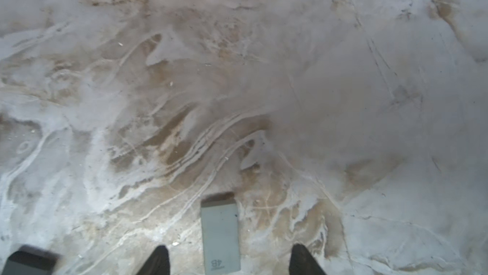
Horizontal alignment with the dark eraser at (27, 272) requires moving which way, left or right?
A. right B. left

B.

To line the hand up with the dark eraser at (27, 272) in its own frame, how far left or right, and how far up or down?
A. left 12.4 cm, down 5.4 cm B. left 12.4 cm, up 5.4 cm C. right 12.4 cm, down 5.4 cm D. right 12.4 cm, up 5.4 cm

A.

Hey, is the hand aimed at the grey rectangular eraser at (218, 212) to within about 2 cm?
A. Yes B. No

B.

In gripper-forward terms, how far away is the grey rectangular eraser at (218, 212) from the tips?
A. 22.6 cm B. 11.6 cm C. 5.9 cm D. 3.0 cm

C.

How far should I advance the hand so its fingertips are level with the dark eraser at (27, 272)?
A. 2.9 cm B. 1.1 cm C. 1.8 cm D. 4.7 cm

A.

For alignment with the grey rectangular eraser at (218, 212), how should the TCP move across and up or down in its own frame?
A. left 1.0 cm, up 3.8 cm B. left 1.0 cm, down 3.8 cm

B.

